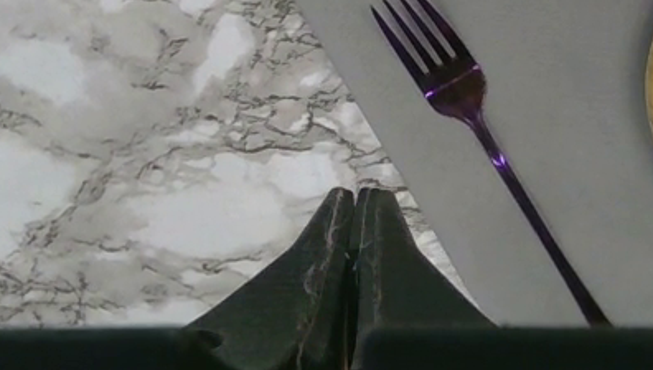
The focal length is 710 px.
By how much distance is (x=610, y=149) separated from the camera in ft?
0.876

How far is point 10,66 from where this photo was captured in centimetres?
33.5

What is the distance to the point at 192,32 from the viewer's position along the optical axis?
0.302 m

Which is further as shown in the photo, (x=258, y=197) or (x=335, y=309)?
(x=258, y=197)

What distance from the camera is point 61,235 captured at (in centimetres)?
37.4

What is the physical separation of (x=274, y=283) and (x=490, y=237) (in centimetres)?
22.4

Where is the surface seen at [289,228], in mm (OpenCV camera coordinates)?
(-16, 19, 336)

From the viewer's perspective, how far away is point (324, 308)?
88mm

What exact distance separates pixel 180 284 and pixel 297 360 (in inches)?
12.60

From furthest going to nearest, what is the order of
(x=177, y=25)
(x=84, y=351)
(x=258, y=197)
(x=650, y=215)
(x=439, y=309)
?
(x=258, y=197) > (x=177, y=25) > (x=650, y=215) > (x=439, y=309) > (x=84, y=351)

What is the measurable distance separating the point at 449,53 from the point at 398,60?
0.021m

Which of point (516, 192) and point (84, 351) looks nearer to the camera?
point (84, 351)

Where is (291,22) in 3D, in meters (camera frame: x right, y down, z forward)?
(-0.014, -0.066, 0.289)

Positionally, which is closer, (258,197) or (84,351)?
(84,351)

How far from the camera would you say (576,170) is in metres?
0.276

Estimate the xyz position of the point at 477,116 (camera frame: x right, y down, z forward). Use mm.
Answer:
(60, -27, 276)

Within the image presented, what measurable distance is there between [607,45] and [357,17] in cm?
9.6

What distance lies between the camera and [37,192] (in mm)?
365

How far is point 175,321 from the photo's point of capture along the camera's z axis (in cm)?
38.2

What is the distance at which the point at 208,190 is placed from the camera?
0.338 meters

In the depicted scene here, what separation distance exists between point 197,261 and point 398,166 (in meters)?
0.117

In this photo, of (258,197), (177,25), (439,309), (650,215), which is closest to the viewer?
(439,309)

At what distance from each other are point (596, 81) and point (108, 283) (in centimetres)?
26.0
